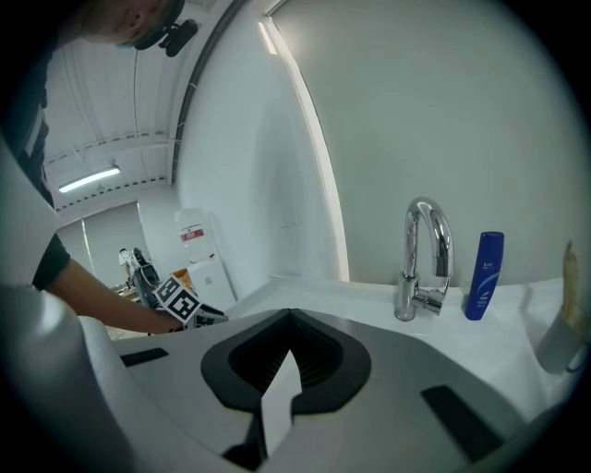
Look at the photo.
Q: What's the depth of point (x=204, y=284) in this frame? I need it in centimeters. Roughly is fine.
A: About 106 cm.
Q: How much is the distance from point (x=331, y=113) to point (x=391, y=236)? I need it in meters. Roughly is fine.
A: About 0.49 m.
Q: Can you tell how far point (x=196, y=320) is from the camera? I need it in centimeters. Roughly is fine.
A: About 28 cm.
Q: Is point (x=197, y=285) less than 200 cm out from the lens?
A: Yes.
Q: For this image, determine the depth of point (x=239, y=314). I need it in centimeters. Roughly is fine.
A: About 44 cm.
